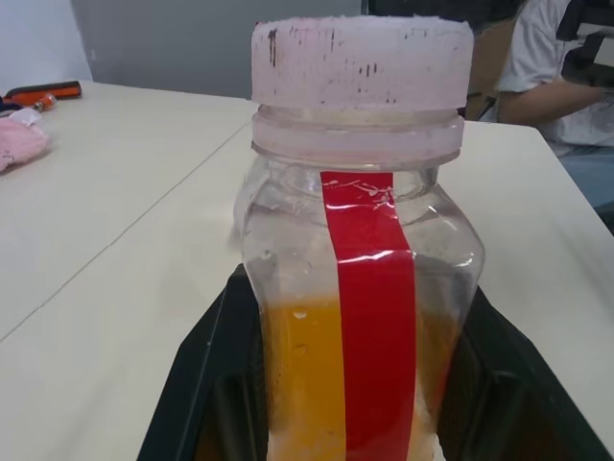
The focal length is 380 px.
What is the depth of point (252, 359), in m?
0.062
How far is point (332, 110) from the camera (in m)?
0.061
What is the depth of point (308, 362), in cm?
6.3
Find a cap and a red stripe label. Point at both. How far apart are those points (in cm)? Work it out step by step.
Cap: pixel (361, 62), depth ~ 5.9 cm
Red stripe label: pixel (374, 254), depth ~ 5.9 cm
Gap across the image ~ 3.0 cm
Depth gap = 5.9 - 5.9 = 0.0 cm
Total distance = sqrt(gap across the image**2 + depth gap**2) = sqrt(3.0**2 + 0.0**2) = 3.0 cm
